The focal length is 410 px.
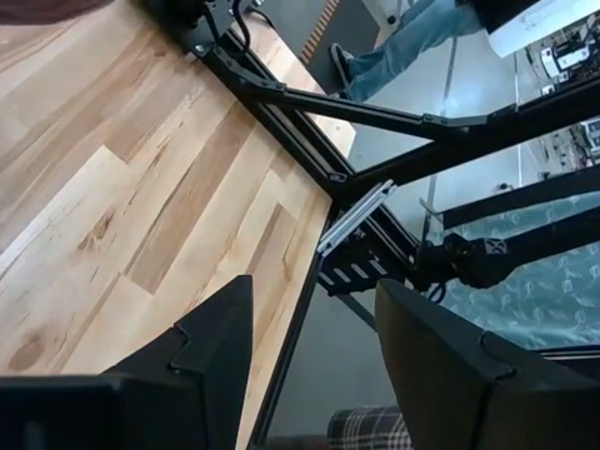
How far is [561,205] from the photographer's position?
2439 millimetres

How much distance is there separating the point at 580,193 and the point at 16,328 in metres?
2.85

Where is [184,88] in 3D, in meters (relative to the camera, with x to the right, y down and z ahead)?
(-0.149, -0.176, 0.516)

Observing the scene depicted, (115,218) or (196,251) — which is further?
(196,251)

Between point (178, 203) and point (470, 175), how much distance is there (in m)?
3.85

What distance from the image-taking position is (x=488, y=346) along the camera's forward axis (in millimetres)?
69

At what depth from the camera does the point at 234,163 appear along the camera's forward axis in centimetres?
54.7

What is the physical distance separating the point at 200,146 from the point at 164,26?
0.17 meters

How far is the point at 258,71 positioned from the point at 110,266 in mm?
359

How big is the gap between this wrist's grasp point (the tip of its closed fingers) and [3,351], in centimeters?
32.7

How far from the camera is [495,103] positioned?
511.9cm

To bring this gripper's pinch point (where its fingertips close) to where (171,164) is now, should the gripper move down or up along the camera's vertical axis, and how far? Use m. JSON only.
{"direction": "up", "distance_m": 0.092}

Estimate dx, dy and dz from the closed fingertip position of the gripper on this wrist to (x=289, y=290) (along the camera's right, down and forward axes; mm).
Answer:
(-22, 71, 451)

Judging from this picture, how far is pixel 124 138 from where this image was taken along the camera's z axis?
43.7cm

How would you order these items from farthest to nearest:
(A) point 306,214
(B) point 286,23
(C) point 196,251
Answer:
1. (B) point 286,23
2. (A) point 306,214
3. (C) point 196,251

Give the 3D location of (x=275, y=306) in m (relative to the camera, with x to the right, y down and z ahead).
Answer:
(-0.033, 0.108, 0.533)

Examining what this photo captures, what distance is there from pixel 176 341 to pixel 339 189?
61.4cm

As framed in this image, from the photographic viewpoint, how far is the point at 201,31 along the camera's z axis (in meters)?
0.53

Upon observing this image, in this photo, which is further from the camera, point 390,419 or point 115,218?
point 390,419

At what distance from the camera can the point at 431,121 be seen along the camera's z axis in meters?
0.54

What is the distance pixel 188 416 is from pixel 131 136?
443 mm

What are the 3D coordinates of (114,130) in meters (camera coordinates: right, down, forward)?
(-0.201, -0.102, 0.431)

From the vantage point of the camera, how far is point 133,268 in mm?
407

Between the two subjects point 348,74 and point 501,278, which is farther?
point 348,74

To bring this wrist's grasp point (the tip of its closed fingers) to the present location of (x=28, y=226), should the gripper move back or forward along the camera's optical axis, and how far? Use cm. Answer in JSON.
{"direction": "forward", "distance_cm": 23.7}

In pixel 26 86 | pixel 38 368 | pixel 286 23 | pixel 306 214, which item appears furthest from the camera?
pixel 286 23

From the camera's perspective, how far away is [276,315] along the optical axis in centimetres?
53.1
